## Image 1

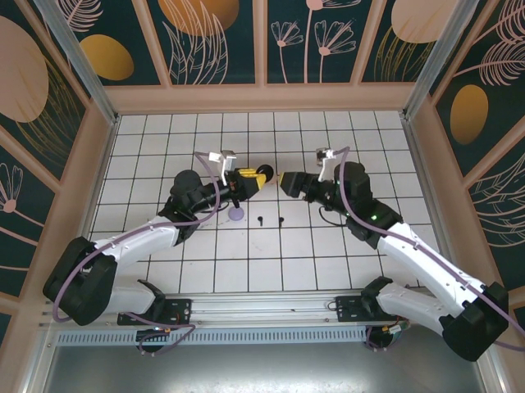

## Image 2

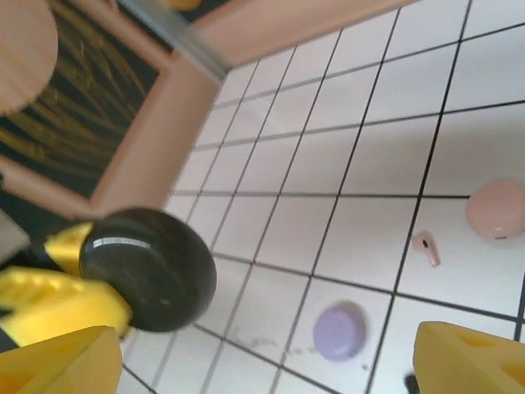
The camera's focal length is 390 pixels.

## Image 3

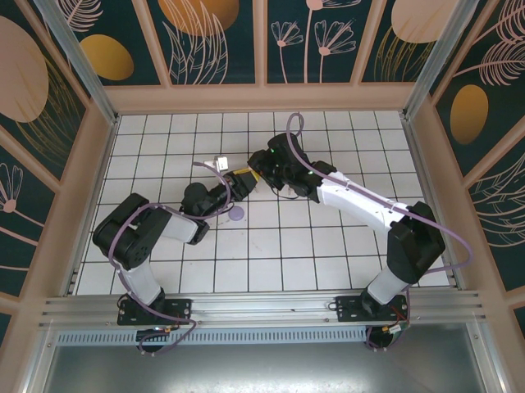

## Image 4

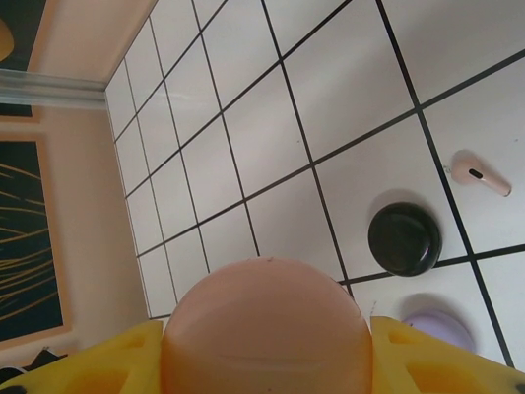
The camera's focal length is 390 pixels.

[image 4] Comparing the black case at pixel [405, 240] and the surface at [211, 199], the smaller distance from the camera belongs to the black case at pixel [405, 240].
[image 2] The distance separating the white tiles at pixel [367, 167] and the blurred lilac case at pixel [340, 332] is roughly 19.1cm.
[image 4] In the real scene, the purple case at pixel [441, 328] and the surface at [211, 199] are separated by 27.9cm, point to point.
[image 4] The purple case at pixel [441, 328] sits 23.8cm from the camera.
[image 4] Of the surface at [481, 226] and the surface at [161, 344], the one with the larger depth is the surface at [481, 226].
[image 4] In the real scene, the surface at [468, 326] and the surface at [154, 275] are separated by 44.8cm, point to point.
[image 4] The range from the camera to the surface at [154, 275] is 58.1cm.
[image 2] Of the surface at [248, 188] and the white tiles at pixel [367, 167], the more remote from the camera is the surface at [248, 188].
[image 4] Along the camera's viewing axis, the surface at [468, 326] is 24.1cm out.
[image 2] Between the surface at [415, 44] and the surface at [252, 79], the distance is 34.0cm.
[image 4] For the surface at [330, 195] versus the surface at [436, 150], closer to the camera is the surface at [436, 150].
